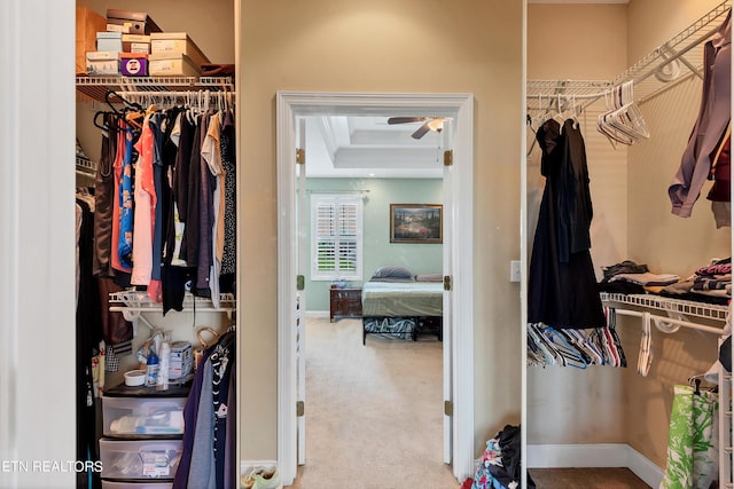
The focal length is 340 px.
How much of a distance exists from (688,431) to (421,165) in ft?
10.6

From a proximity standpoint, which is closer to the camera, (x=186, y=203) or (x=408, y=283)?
(x=186, y=203)

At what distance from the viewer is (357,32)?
175cm

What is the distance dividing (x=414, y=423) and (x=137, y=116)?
2.35 meters

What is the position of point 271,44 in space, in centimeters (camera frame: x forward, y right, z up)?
(171, -48, 101)

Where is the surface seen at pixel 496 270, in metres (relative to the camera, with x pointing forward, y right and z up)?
(1.77, 0.67, -0.14)

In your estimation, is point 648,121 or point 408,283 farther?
point 408,283

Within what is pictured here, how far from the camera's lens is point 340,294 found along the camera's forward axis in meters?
3.57

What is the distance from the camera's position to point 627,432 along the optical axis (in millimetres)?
1830

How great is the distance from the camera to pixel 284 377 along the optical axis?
5.58 ft

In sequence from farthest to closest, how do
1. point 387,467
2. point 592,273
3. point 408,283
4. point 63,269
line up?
1. point 408,283
2. point 387,467
3. point 592,273
4. point 63,269

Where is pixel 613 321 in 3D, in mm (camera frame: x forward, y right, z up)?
(1600, 1163, -363)

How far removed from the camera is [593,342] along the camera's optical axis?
1.59 m

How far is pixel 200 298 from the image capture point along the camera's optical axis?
5.59 feet

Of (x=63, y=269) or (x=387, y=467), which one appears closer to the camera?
(x=63, y=269)

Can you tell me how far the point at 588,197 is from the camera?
1483 mm

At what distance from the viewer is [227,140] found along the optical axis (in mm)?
1590

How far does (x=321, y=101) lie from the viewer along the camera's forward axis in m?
1.74

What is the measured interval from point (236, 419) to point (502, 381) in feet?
4.36

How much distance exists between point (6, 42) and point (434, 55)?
173cm

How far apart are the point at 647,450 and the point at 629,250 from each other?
1.04 metres

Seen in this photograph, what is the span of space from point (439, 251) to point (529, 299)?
0.95m

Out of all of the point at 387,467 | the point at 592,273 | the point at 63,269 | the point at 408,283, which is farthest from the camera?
the point at 408,283
